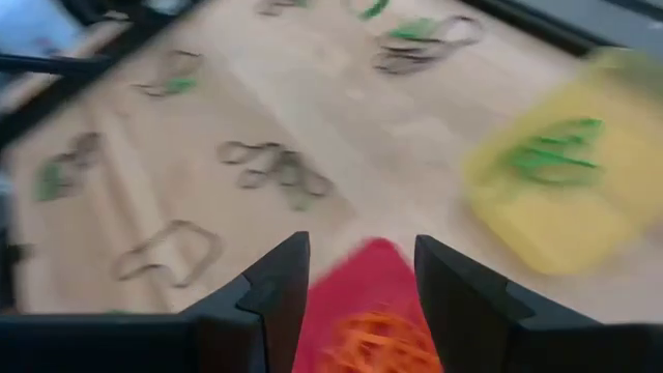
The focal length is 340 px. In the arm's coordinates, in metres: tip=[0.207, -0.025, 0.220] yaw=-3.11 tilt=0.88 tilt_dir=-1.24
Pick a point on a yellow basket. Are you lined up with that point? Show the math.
Yellow basket: at (563, 224)
Where the gripper would land if lowered vertically: (429, 315)
Error right in the image ≈ 0.126 m
Error up in the image ≈ 0.075 m
Image right, in the arm's axes = (cos(yaw), sin(yaw)) = (cos(-3.11), sin(-3.11)) = (-1.000, -0.032)
Image up, in the arm's axes = (-sin(yaw), cos(yaw)) = (0.032, -1.000)
Move = error right · image right + error up · image up = 0.126 · (-1.000, -0.032) + 0.075 · (0.032, -1.000) = (-0.124, -0.079) m
New position = tip + move = (0.207, -0.025) + (-0.124, -0.079) = (0.083, -0.104) m
Length of the move = √((-0.124)² + (-0.079)²) = 0.147 m
Lined up (within 0.02 m)? 0.147 ≥ 0.02, so no
